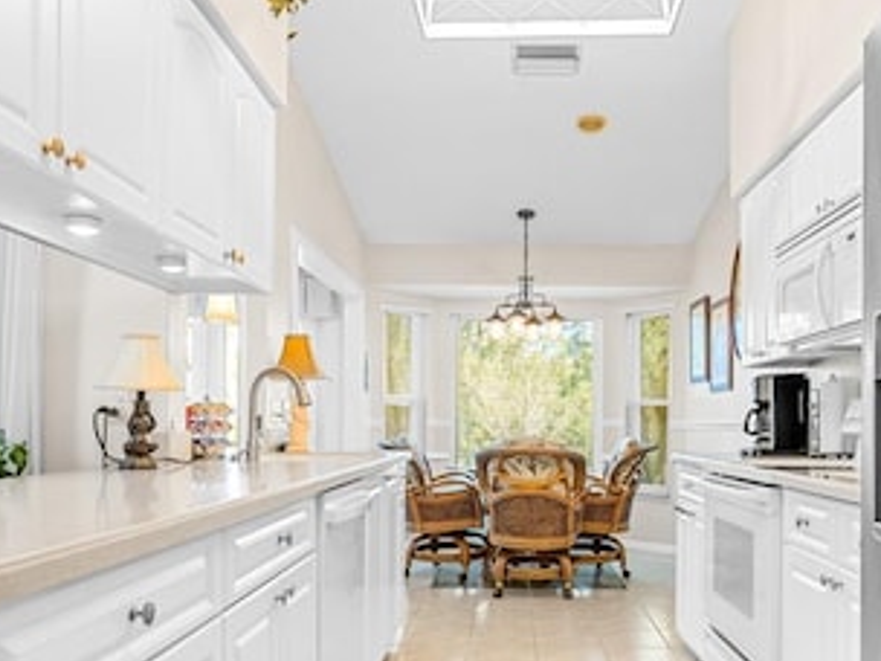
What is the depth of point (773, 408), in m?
3.99
